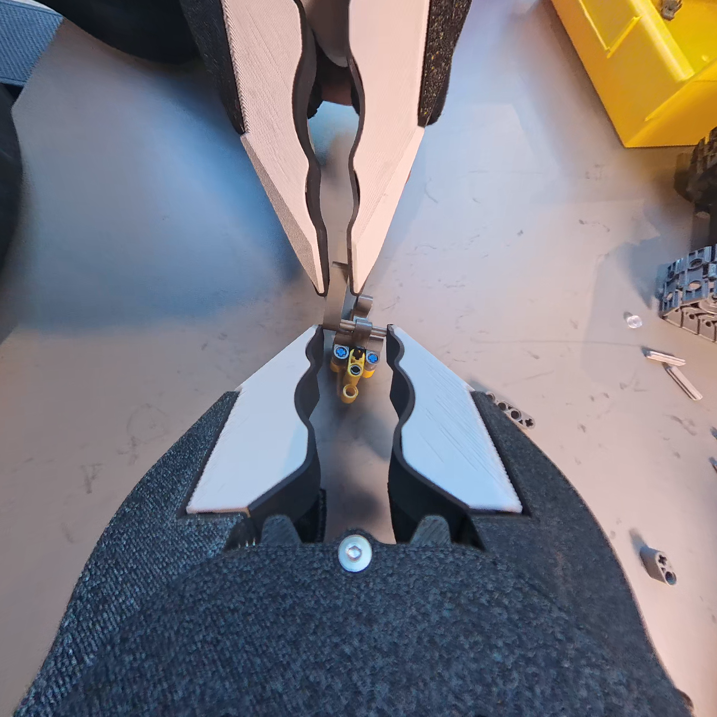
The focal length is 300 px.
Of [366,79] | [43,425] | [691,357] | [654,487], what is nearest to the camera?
[366,79]

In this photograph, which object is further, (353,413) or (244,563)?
(353,413)

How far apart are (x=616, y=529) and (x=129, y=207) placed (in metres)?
0.32

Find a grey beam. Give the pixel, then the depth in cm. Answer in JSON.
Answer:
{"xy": [341, 298], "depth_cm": 13.9}

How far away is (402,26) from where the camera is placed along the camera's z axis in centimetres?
9.3

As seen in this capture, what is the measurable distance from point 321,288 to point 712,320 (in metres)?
0.26

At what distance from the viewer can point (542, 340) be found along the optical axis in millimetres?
183

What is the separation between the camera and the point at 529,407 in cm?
17.0

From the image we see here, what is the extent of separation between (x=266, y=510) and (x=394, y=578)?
1.17 inches

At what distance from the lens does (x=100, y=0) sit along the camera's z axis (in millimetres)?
183

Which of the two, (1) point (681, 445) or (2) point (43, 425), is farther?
(1) point (681, 445)

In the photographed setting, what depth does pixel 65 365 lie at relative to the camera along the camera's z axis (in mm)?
143

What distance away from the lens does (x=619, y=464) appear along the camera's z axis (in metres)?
0.17

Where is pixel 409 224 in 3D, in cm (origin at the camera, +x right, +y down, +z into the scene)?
(3.3, -8.6, 19.2)

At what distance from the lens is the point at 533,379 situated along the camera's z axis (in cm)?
17.5

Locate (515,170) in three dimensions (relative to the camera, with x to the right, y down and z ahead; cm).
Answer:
(11.4, -13.6, 21.7)

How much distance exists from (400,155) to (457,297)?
0.311ft

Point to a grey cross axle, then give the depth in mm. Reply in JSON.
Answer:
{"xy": [363, 329], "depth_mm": 144}

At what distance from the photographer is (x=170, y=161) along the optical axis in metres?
0.18
